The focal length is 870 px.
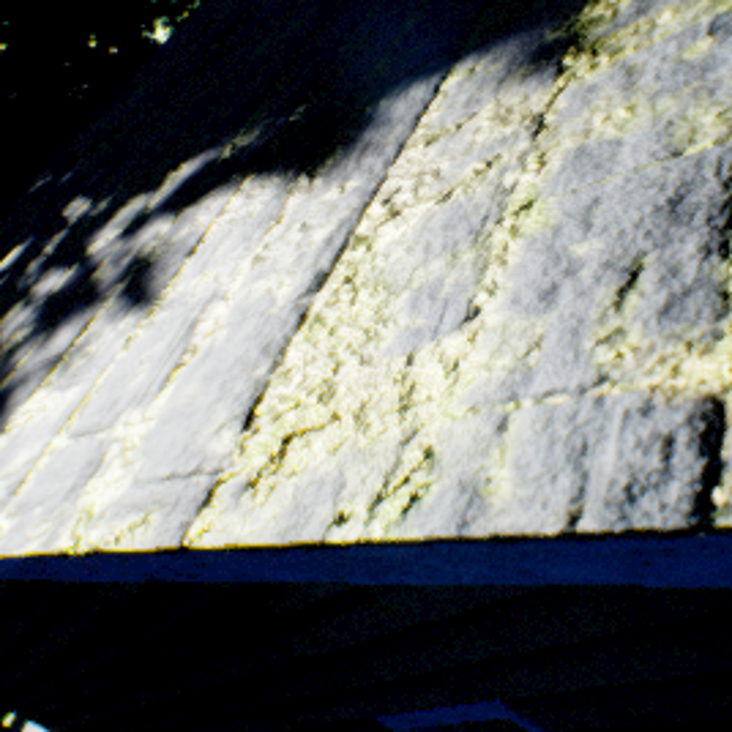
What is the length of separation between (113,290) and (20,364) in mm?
368

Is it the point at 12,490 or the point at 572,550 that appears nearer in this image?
the point at 572,550

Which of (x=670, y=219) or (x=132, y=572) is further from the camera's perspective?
(x=132, y=572)

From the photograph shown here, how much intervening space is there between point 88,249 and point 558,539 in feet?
8.50

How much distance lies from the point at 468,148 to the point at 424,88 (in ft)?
1.38

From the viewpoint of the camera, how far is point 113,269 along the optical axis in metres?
2.57

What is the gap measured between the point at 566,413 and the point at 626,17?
779mm

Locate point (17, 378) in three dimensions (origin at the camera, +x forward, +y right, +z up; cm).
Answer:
(244, -92, -1)

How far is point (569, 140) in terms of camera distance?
116 centimetres

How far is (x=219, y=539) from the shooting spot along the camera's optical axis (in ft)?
3.72

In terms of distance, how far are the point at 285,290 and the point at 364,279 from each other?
238 millimetres

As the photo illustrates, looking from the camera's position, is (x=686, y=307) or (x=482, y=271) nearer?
(x=686, y=307)

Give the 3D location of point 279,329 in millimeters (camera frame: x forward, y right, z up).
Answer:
(1432, -135, 66)

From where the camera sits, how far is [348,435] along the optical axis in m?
1.08

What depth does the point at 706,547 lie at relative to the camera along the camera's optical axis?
0.68m

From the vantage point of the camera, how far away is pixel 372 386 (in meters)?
1.11

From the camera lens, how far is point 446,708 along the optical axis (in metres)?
3.67

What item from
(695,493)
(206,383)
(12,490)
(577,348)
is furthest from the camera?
(12,490)

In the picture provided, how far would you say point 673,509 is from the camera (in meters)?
0.68

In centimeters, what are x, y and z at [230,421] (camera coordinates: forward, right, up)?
(133, -19, -7)

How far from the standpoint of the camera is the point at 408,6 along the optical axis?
232 cm

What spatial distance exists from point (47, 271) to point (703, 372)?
9.70ft

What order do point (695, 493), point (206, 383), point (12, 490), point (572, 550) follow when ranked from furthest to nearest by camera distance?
point (12, 490)
point (206, 383)
point (572, 550)
point (695, 493)
